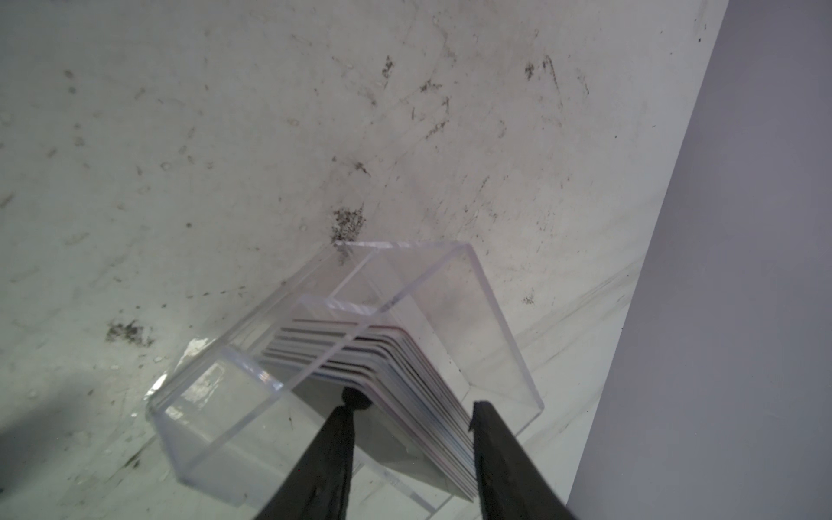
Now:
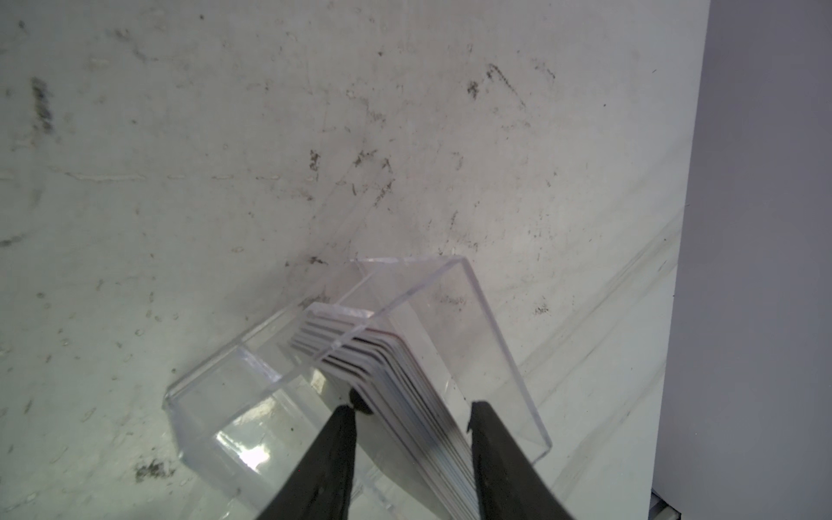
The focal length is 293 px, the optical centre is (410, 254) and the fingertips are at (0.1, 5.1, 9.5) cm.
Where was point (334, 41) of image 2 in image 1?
out of view
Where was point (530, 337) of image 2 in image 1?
[514, 322]
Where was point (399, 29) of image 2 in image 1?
out of view
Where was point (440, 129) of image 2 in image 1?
[495, 93]
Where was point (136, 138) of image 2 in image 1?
out of view
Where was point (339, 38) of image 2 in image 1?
out of view
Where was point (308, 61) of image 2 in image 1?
out of view
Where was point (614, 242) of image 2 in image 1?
[594, 261]
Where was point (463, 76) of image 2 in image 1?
[525, 54]
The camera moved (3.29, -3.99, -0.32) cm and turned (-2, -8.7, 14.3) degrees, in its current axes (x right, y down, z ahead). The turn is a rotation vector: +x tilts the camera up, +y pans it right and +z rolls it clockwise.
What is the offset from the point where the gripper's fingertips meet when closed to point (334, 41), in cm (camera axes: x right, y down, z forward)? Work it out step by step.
Match in image 1: out of view, so can't triangulate
Depth by eye ≈ 12.9 cm
Right of the camera ≈ -3.3 cm
Down from the camera ≈ -8.8 cm
Offset = (right, down, depth) - fingertips = (-3.3, -8.8, 12.9) - (0.1, 5.1, 9.5) = (-3.4, -13.9, 3.4) cm
Between the fingers? no
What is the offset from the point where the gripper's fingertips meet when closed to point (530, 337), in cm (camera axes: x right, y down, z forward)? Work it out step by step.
Match in image 1: (514, 322)
Lens distortion: small
Corrected for the turn = (514, 322) rotated by (2, 8.7, -14.3) degrees = (580, 281)
Parallax in y = 281 - 337 = -56 px
Pixels from centre = 281 - 254 = 27 px
Depth = (focal length · move down - pixels from centre · move ahead) / parallax = (293 · (-3.99) - 27 · (-0.32)) / (-56) = (-1169.07 - (-8.64)) / (-56) = -1160.43 / (-56) = 20.7 cm
Right of the camera ≈ 8.5 cm
Down from the camera ≈ 5.5 cm
Offset = (right, down, depth) - fingertips = (8.5, 5.5, 20.7) - (0.1, 5.1, 9.5) = (8.4, 0.4, 11.2) cm
Between the fingers? no
